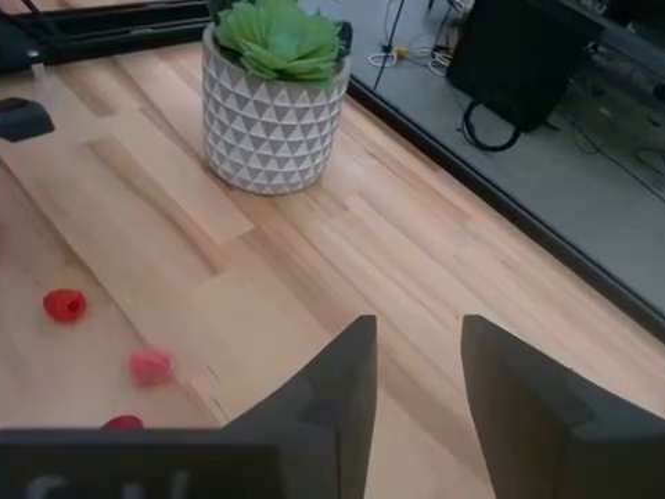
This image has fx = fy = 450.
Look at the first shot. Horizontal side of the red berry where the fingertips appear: right
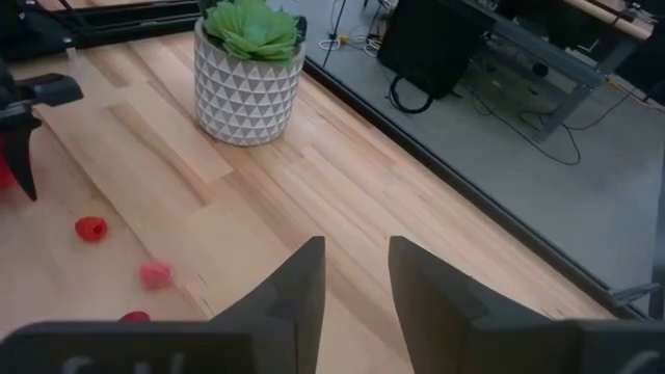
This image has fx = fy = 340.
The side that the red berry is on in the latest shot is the left.
